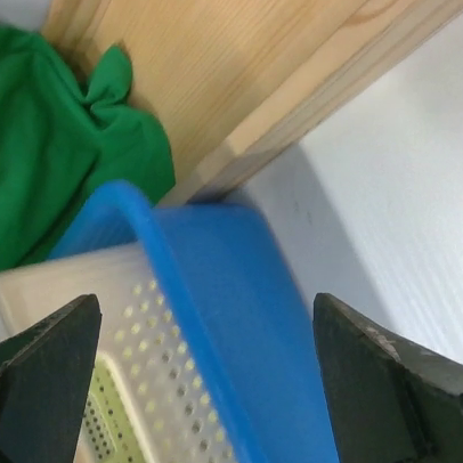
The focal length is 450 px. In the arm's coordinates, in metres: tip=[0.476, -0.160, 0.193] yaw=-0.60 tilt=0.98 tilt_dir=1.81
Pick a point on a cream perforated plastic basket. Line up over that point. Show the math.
Cream perforated plastic basket: at (154, 456)
Spot straight below the gripper: (420, 219)
Offset right in the image ≈ -0.050 m
Offset up in the image ≈ -0.104 m
Image right, in the arm's axes = (cos(yaw), sin(yaw)) = (cos(-0.60), sin(-0.60)) = (0.825, -0.565)
Image up, in the arm's axes = (-sin(yaw), cos(yaw)) = (0.565, 0.825)
Move = offset right · image right + offset up · image up = -0.050 · (0.825, -0.565) + (-0.104) · (0.565, 0.825) = (-0.100, -0.058) m
Goal = tip + move = (0.476, -0.160) + (-0.100, -0.058) = (0.376, -0.218) m
Length of the move = √((-0.100)² + (-0.058)²) = 0.116 m
Lined up already (within 0.02 m)? 0.116 ≥ 0.02, so no
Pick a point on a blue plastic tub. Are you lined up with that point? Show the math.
Blue plastic tub: at (218, 265)
Spot straight below the gripper: (420, 219)
Offset right in the image ≈ -0.090 m
Offset up in the image ≈ -0.034 m
Image right, in the arm's axes = (cos(yaw), sin(yaw)) = (cos(-0.60), sin(-0.60)) = (0.825, -0.565)
Image up, in the arm's axes = (-sin(yaw), cos(yaw)) = (0.565, 0.825)
Move = offset right · image right + offset up · image up = -0.090 · (0.825, -0.565) + (-0.034) · (0.565, 0.825) = (-0.093, 0.023) m
Goal = tip + move = (0.476, -0.160) + (-0.093, 0.023) = (0.383, -0.137) m
Length of the move = √((-0.093)² + 0.023²) = 0.096 m
Lined up (within 0.02 m)? 0.096 ≥ 0.02, so no
